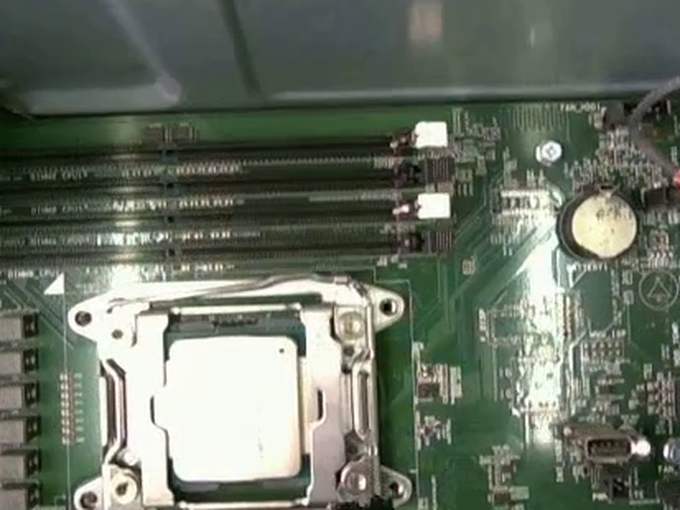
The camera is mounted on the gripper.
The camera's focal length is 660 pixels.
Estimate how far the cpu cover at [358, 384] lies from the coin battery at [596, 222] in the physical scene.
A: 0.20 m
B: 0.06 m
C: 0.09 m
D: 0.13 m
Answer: C
